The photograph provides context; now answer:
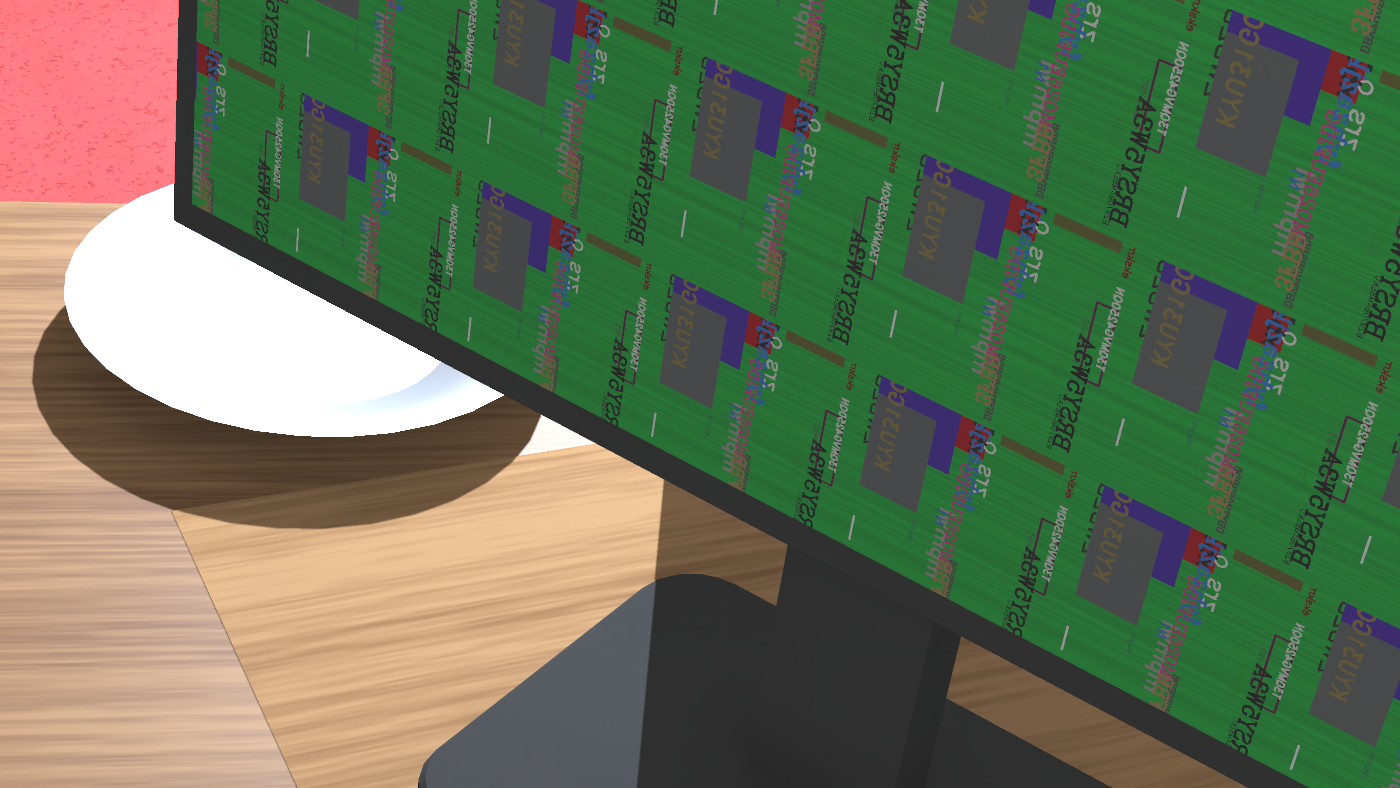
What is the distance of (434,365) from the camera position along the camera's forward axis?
110.4cm

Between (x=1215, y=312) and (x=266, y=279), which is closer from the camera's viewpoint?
(x=1215, y=312)

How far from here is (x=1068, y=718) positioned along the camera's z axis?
0.980 metres

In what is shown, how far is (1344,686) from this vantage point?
0.755 meters

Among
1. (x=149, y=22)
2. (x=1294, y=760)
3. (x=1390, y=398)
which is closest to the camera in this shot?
(x=1390, y=398)

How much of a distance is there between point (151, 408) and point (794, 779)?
31.3 cm

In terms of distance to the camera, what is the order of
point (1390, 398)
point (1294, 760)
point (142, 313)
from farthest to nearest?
point (142, 313)
point (1294, 760)
point (1390, 398)

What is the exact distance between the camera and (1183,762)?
969 mm

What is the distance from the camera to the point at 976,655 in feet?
3.290

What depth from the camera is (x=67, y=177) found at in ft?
7.693

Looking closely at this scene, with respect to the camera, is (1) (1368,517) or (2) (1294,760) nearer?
(1) (1368,517)

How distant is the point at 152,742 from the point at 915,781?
0.836 feet

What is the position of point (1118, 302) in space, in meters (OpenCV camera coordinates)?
(0.115, -0.025, 0.746)

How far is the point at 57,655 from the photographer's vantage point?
3.078 ft

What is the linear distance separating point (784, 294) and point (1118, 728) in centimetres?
25.6

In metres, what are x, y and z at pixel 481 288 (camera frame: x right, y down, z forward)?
(-0.071, -0.034, 0.888)

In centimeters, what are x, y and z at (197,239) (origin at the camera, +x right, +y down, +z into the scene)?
(-21.2, -6.5, 114.7)

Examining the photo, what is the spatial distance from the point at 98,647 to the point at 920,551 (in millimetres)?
303

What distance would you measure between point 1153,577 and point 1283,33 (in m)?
0.172

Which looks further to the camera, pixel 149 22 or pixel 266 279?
pixel 149 22

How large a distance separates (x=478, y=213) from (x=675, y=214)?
80 millimetres

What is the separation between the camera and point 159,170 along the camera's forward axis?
2.374m

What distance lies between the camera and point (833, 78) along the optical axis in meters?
0.771
